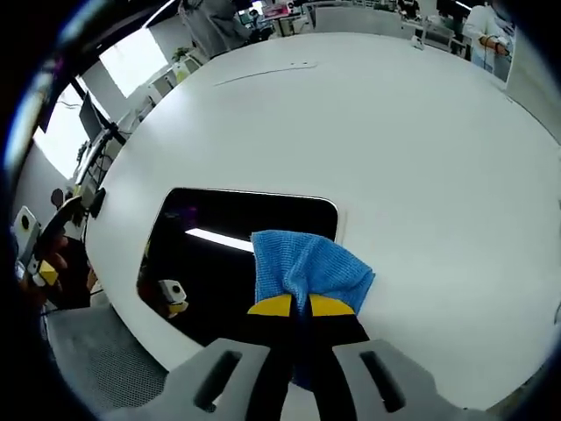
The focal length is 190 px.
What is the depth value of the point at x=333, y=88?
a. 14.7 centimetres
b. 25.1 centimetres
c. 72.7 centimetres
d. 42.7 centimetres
b
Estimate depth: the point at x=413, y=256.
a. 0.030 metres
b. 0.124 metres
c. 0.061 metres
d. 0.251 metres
b
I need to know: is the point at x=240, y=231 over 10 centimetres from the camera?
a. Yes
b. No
a
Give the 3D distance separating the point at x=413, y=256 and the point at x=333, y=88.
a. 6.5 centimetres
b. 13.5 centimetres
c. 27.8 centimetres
c
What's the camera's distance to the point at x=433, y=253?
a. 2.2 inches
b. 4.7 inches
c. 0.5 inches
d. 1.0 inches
b
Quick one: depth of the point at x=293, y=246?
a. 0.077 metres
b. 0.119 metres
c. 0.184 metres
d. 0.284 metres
b
